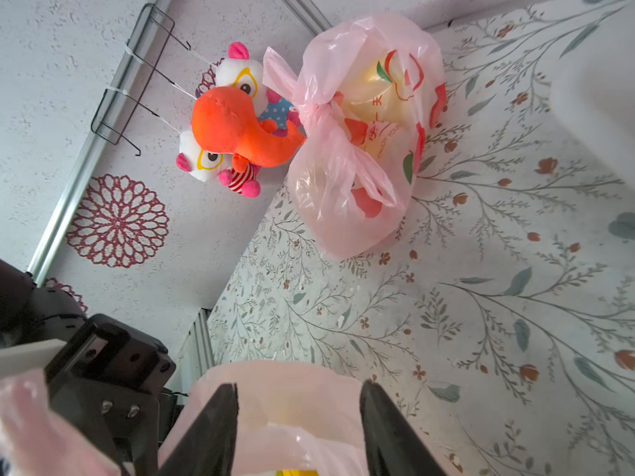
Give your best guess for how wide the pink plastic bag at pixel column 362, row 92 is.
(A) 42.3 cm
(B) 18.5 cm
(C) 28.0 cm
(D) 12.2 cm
B
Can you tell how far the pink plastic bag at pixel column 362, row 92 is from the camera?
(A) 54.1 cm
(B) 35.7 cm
B
